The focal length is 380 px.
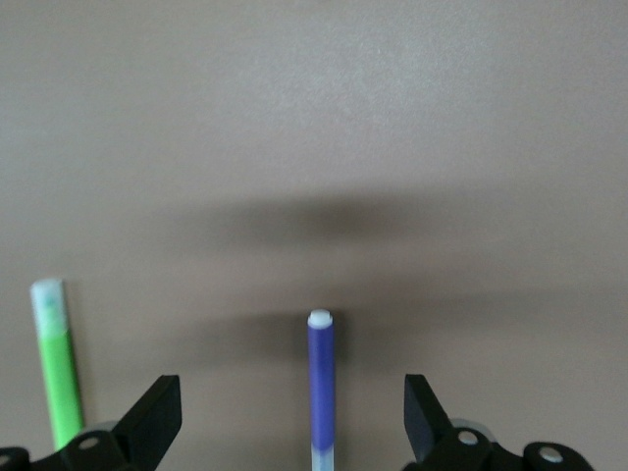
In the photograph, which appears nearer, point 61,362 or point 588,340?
point 588,340

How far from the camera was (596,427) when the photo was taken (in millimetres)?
239

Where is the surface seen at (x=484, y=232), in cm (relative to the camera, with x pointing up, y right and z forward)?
(0.4, 9.6, 21.7)

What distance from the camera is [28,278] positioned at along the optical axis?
0.244m

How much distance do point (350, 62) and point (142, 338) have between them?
212 mm

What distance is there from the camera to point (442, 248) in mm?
220

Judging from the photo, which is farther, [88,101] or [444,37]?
[88,101]

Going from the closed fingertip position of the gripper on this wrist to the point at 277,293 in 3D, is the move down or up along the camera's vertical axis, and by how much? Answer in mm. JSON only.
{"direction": "up", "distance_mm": 29}

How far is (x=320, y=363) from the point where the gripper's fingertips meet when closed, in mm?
72

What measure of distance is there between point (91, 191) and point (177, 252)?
0.062 m

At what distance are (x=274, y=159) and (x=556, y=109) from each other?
0.504 ft

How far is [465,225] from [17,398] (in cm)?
32.3

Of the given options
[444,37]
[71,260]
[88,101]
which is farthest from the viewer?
[71,260]

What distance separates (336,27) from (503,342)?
20.5 centimetres

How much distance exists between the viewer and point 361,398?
247 mm

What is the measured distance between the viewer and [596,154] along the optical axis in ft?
0.665

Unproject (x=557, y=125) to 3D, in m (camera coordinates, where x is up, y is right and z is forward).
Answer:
(0.061, 0.128, 0.201)

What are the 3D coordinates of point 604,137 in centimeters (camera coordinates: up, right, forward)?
(5.4, 15.3, 20.1)

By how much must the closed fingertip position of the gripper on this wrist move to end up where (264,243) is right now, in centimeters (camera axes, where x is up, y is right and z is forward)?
(6.0, -2.1, 6.3)

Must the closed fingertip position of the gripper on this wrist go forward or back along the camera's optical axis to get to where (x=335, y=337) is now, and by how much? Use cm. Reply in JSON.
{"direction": "forward", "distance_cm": 7.4}

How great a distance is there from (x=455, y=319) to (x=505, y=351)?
3.8 centimetres

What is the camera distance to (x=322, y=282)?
231 millimetres

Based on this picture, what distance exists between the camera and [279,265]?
230mm

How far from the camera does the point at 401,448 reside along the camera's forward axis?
253mm

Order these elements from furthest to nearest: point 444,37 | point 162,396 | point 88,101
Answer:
point 88,101, point 444,37, point 162,396

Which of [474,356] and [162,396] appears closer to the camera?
[162,396]

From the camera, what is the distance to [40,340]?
24.7 centimetres
